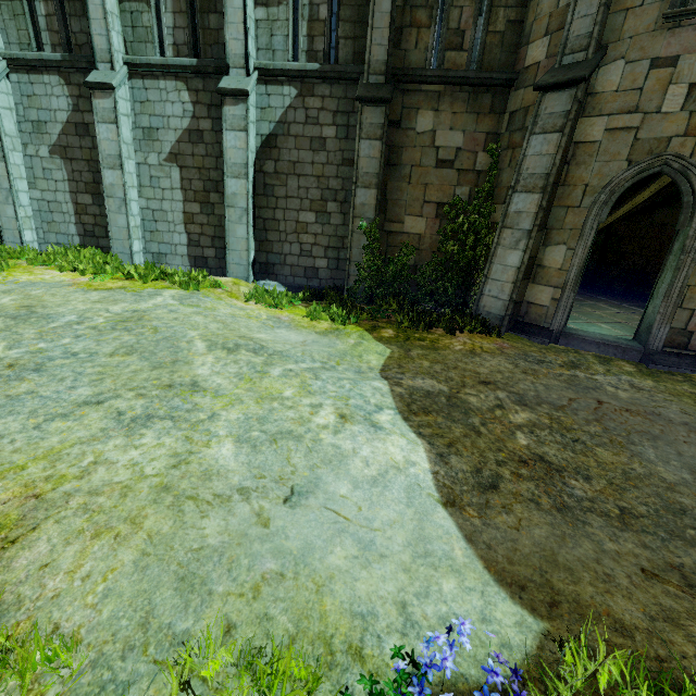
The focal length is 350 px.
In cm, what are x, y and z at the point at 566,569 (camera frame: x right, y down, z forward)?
(167, 169, 266)

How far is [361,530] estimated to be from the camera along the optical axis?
9.20 feet

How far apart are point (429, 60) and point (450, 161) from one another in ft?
7.92

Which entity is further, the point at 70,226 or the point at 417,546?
the point at 70,226

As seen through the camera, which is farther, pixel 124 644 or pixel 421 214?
pixel 421 214

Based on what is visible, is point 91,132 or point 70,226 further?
point 70,226

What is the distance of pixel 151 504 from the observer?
2598 millimetres

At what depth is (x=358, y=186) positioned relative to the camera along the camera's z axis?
30.6 feet

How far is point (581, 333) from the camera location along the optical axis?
27.2ft

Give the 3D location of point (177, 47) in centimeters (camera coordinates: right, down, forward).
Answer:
(-457, -808, 935)

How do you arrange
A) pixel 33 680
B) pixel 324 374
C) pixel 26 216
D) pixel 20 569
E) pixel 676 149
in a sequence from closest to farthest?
pixel 33 680
pixel 20 569
pixel 324 374
pixel 676 149
pixel 26 216

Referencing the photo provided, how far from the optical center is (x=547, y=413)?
16.6 ft

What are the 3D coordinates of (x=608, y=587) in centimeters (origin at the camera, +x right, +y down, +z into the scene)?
(190, 175, 254)

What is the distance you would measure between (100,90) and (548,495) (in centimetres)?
1342

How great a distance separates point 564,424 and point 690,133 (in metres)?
6.29

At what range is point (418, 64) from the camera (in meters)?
8.84

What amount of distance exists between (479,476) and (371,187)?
8.04m

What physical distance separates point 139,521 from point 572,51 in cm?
1056

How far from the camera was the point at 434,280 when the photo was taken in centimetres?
999

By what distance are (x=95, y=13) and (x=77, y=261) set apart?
635cm

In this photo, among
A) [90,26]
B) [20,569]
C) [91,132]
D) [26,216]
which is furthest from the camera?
[26,216]

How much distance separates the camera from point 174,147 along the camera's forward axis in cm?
1007

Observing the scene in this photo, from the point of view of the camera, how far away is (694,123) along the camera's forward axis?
253 inches
